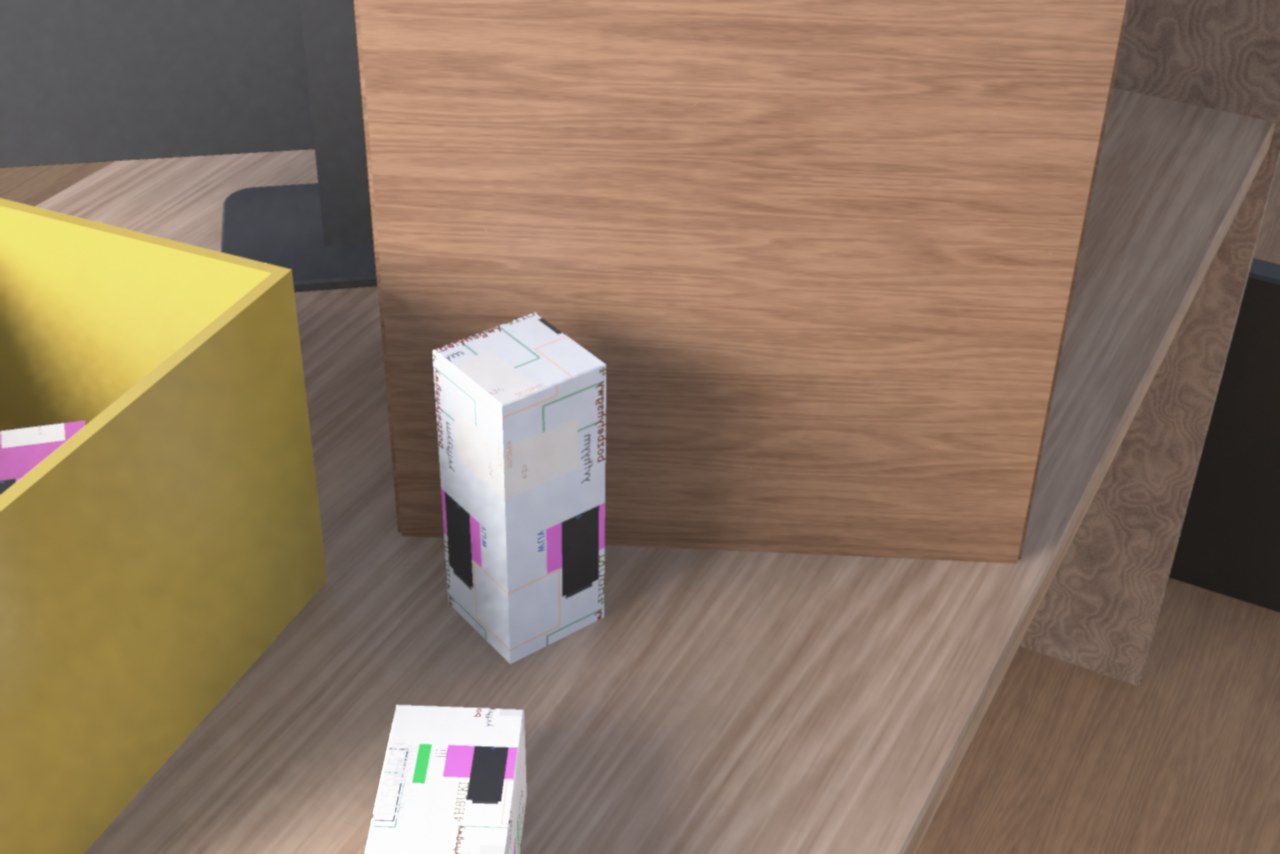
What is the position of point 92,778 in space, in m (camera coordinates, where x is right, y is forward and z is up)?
(-0.276, 0.843, -0.178)

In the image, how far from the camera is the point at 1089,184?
2.960 feet

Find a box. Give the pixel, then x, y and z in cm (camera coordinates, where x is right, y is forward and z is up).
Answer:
(522,483), at (-6.4, 90.4, -3.1)

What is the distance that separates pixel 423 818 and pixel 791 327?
1.157 feet

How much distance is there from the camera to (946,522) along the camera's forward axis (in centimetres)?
104.0

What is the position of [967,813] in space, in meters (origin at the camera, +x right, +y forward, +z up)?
(0.364, 1.859, -0.430)

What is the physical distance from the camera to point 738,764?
0.911m

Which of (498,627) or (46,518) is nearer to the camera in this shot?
(46,518)

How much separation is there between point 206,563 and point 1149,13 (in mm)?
1120

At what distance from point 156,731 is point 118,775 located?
3.3cm

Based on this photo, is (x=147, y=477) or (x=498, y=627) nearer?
(x=147, y=477)

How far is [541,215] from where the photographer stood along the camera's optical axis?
0.929 m

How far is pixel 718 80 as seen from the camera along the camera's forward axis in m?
0.878

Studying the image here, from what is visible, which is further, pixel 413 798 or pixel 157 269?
pixel 157 269

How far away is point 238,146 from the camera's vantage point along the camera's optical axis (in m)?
1.317

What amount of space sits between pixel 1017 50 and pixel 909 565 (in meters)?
0.341

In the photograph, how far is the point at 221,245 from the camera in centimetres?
135.2

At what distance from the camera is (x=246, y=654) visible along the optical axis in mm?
959
